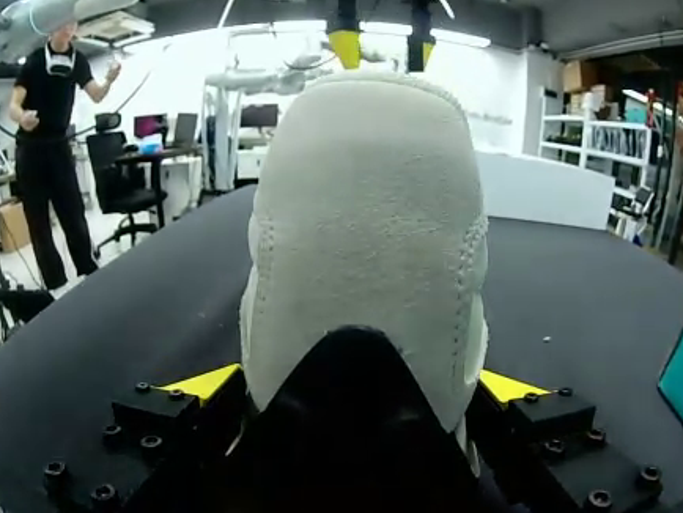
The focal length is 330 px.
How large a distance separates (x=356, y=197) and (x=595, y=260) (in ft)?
1.27

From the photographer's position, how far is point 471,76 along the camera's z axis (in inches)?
160.24

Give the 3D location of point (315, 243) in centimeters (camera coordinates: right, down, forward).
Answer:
(-0.6, -0.3, 7.6)

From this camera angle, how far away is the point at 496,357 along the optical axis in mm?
162

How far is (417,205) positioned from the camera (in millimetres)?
74

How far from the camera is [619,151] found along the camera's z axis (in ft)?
8.20

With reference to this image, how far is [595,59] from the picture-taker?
3022 mm

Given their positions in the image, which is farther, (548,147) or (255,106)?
(548,147)

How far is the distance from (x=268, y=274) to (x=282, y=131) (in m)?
0.04

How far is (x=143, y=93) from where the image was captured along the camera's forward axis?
402.3 cm

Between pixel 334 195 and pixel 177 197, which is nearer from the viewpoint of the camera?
pixel 334 195

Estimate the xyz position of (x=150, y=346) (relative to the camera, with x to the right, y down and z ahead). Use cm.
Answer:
(-10.6, 5.0, 15.8)

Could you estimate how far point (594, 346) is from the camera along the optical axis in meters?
0.16

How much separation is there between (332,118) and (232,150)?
232.3 centimetres

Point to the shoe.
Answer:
[364, 232]

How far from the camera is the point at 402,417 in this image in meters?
0.07

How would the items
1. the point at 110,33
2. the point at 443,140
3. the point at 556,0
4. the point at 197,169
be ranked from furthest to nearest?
the point at 110,33, the point at 556,0, the point at 197,169, the point at 443,140

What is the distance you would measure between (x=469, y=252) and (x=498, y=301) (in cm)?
17.3
